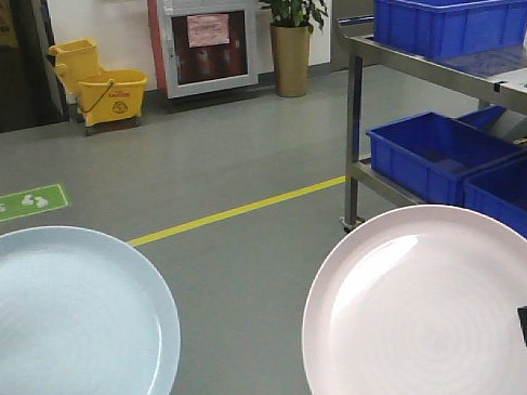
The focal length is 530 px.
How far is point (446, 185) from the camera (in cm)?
175.4
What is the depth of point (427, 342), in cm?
37.6
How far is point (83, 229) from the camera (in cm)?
41.9
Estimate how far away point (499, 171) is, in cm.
174.7
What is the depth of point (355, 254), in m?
0.41
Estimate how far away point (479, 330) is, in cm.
37.3
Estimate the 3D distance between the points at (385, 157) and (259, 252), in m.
0.69
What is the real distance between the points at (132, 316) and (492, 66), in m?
1.51
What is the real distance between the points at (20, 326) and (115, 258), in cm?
8.0
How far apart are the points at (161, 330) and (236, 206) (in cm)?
217.6
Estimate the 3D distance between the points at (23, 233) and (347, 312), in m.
0.25
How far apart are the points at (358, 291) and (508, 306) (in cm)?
10.7
